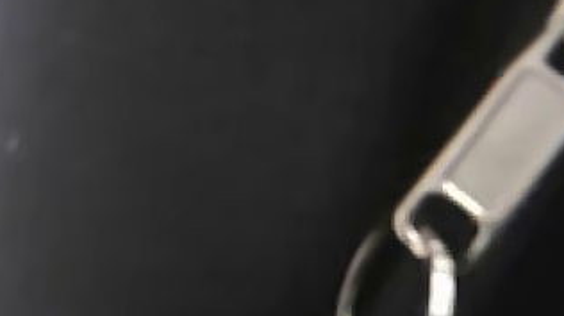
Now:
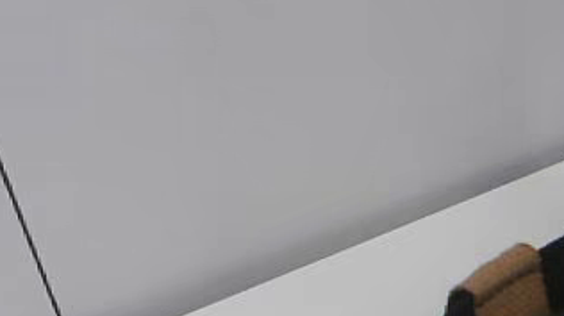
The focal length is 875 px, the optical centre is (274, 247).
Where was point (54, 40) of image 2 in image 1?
out of view
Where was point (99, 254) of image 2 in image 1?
out of view
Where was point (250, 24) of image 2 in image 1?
out of view
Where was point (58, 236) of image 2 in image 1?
out of view
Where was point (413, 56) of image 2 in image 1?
out of view
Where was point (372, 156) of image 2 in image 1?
out of view
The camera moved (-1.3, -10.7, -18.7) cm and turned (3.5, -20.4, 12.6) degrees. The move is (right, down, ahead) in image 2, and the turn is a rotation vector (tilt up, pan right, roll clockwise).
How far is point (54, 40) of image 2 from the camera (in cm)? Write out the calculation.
In image 1: out of view, so can't triangulate
Depth by eye ≈ 44.0 cm
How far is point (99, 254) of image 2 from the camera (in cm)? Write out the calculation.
In image 1: out of view, so can't triangulate
Depth by eye ≈ 51.7 cm
